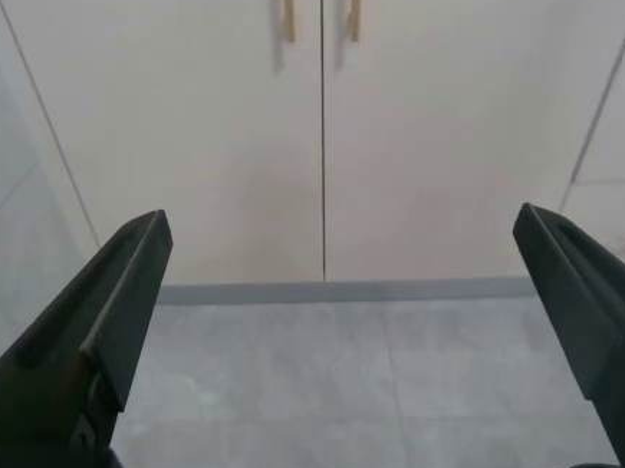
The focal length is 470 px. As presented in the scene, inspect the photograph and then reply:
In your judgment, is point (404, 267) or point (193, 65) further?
point (404, 267)

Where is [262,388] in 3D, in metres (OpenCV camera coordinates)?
(-0.093, 0.286, 0.866)

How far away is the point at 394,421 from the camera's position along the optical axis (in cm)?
80.5

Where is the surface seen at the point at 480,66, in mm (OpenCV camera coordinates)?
(230, -230, 649)

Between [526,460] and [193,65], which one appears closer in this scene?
[193,65]

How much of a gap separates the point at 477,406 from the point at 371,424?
7.59 inches

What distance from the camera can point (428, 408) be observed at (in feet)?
2.705

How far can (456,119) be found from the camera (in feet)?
2.296

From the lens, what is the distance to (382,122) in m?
0.702

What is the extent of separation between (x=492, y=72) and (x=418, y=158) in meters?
0.160

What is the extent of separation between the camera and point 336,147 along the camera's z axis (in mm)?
728

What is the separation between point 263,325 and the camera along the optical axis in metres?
0.993

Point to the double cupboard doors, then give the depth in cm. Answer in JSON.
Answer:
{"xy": [322, 117], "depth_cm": 69.5}

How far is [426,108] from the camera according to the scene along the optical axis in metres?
0.689

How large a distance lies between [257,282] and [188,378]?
224 millimetres

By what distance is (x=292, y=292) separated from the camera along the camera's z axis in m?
1.015

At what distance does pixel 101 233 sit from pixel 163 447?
15.09 inches

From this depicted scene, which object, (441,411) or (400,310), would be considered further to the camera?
(400,310)
